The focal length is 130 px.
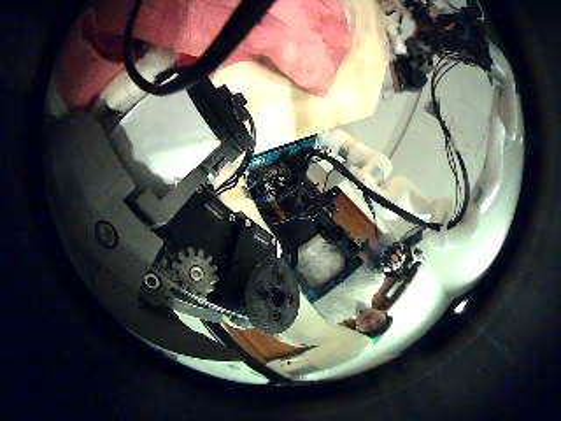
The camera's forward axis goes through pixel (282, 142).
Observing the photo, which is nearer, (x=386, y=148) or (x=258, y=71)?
(x=258, y=71)

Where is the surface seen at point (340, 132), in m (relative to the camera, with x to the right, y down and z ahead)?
(0.244, -0.041, 0.526)

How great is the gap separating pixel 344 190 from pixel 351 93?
145.7 centimetres

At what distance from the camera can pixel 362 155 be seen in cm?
42.5

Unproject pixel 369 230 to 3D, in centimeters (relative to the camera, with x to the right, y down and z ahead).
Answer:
(96.6, 98.9, 113.0)

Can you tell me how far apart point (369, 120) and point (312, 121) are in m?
1.010

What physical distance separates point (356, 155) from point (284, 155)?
0.279m

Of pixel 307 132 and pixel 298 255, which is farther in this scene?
pixel 298 255

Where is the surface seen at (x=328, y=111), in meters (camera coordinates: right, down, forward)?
(0.170, -0.113, 0.467)

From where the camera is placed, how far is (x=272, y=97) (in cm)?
33.1

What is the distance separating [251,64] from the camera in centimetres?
26.0

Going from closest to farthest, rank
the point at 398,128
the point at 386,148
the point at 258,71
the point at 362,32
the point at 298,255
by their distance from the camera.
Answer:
the point at 258,71 < the point at 362,32 < the point at 298,255 < the point at 398,128 < the point at 386,148

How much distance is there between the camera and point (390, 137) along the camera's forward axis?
3.281 ft

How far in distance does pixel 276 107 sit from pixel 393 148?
1.233 metres

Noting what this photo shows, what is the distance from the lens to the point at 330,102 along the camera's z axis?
1.465 ft

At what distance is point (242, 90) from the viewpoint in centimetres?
28.4

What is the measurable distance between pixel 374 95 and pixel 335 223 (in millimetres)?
751

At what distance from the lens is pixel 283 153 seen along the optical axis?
537 millimetres

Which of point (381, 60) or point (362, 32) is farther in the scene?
point (381, 60)

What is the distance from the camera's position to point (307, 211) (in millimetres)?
341

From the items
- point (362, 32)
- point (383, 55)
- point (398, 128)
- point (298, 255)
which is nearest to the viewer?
point (362, 32)

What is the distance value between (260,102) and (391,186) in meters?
0.465

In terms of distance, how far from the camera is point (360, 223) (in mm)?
1222
